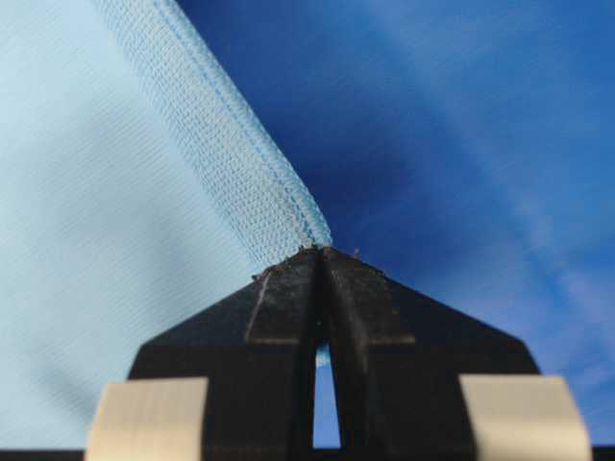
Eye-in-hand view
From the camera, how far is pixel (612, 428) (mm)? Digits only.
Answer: 202
